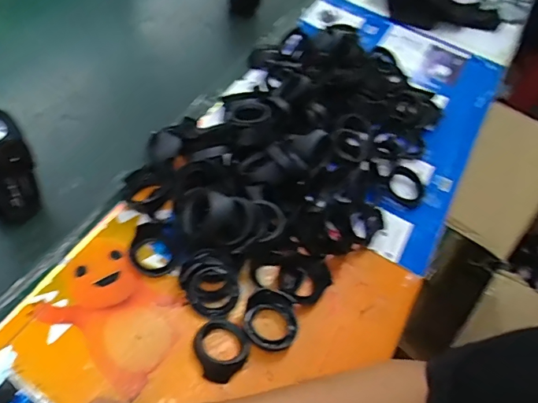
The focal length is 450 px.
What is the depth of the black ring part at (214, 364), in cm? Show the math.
Edges: (221, 319), (221, 384)
Physical size ~ 6.9 cm
Size in pixels = 384 - 319 = 65 px
Depth = focal length * physical size / size in pixels = 450 * 6.9 / 65 = 47.8 cm
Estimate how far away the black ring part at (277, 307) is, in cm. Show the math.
Edges: (270, 289), (270, 351)
Physical size ~ 6.9 cm
Size in pixels = 351 - 289 = 62 px
Depth = focal length * physical size / size in pixels = 450 * 6.9 / 62 = 50.1 cm
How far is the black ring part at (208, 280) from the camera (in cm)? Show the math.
Edges: (209, 251), (209, 318)
Physical size ~ 7.6 cm
Size in pixels = 318 - 251 = 67 px
Depth = focal length * physical size / size in pixels = 450 * 7.6 / 67 = 51.0 cm
